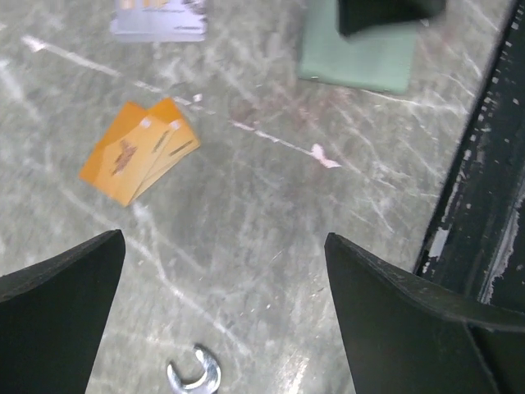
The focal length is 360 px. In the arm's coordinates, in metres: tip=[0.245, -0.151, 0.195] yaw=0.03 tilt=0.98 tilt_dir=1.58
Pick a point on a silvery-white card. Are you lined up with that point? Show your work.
Silvery-white card: pixel (160, 20)
Where the gripper would land if lowered straight down: (226, 235)
Error right in the picture: about -0.067 m
Error up in the picture: about 0.204 m
Picture right, in the arm's axes = (cos(yaw), sin(yaw)) = (cos(0.03), sin(0.03)) = (1.000, 0.030)
Picture up, in the arm's axes = (-sin(yaw), cos(yaw)) = (-0.030, 1.000)
Move = error right * picture right + error up * picture up = -0.067 * (1.000, 0.030) + 0.204 * (-0.030, 1.000) = (-0.073, 0.202) m
Target = tip + move = (0.245, -0.151) + (-0.073, 0.202) = (0.172, 0.051) m
Length of the move = sqrt((-0.073)^2 + 0.202^2) = 0.215 m
Lined up (within 0.02 m)? 0.215 >= 0.02, so no
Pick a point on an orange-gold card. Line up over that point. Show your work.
Orange-gold card: pixel (129, 149)
Where the gripper would land if lowered straight down: (226, 235)
Error right in the picture: about -0.093 m
Error up in the picture: about 0.079 m
Picture right, in the arm's axes = (cos(yaw), sin(yaw)) = (cos(0.03), sin(0.03)) = (1.000, 0.030)
Picture up, in the arm's axes = (-sin(yaw), cos(yaw)) = (-0.030, 1.000)
Move = error right * picture right + error up * picture up = -0.093 * (1.000, 0.030) + 0.079 * (-0.030, 1.000) = (-0.095, 0.076) m
Target = tip + move = (0.245, -0.151) + (-0.095, 0.076) = (0.150, -0.075) m
Length of the move = sqrt((-0.095)^2 + 0.076^2) = 0.122 m
Lined up to begin with (within 0.02 m)? 0.122 >= 0.02, so no
